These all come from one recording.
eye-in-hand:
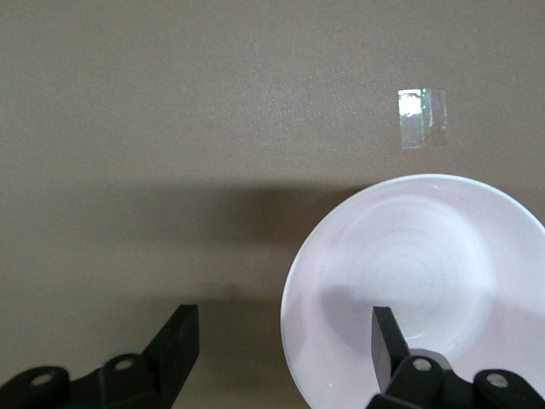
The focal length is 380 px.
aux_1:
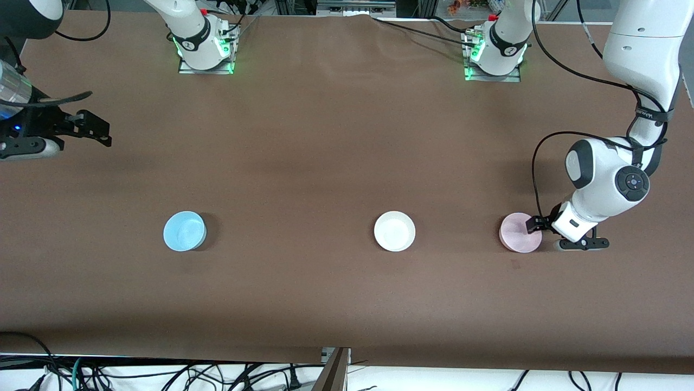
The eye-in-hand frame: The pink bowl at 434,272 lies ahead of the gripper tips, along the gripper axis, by 3.0 centimeters.
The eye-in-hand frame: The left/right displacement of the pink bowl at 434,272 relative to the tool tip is 7.4 centimeters to the right.
